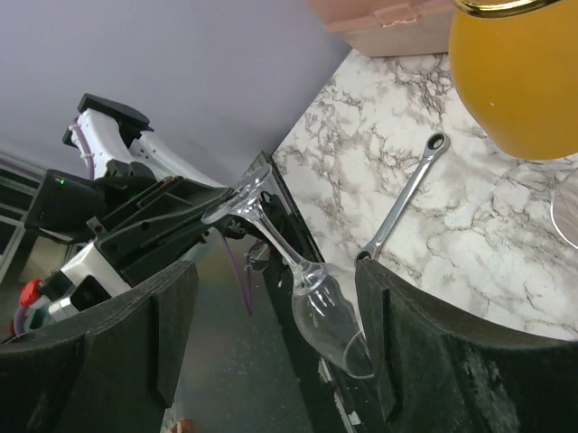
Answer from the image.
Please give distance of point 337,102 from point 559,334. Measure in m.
approx 0.584 meters
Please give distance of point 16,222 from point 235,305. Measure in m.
approx 2.330 meters
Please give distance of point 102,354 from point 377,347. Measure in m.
approx 0.079 meters
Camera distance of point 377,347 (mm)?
About 113 millimeters.
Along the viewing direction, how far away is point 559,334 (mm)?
It's 325 millimeters away.
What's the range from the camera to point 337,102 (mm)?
Close to 762 millimeters.
